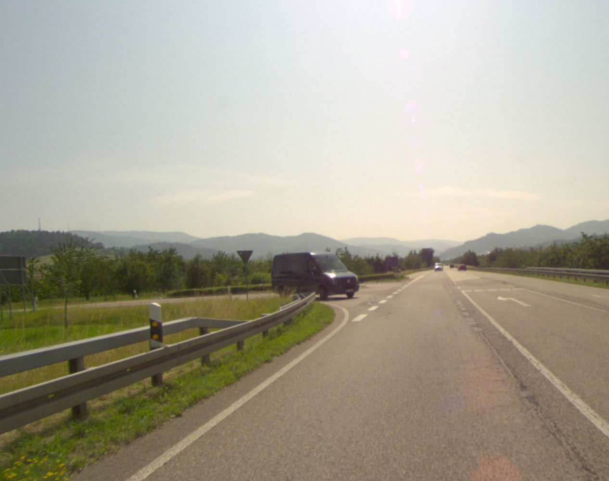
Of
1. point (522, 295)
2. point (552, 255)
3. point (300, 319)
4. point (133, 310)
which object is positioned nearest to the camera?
point (300, 319)

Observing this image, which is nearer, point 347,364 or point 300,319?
point 347,364

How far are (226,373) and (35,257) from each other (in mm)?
54031

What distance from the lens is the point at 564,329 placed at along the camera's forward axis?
28.4ft

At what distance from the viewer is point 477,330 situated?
977 cm

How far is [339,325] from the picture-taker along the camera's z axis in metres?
12.9

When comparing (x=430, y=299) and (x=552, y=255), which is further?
(x=552, y=255)

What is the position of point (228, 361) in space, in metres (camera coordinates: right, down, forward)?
(-1.23, 2.17, 8.45)

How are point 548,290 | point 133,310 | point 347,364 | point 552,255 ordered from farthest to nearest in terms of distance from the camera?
1. point 552,255
2. point 133,310
3. point 548,290
4. point 347,364

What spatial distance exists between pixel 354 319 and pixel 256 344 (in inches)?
181

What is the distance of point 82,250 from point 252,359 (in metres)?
62.0

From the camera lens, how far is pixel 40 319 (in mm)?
30590

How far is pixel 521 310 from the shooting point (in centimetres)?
1286

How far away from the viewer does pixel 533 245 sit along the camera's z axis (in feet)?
230

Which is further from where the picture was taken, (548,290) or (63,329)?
(63,329)

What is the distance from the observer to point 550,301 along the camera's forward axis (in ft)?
48.9

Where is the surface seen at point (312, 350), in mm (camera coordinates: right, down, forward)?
(241, 2268, 9274)

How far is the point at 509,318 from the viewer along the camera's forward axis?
11.3 m

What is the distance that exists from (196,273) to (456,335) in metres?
61.8

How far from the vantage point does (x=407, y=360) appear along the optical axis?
24.7 feet

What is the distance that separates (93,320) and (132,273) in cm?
2638

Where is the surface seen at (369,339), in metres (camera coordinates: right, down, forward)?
(1.52, 2.28, 10.01)

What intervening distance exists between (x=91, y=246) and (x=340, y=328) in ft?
182
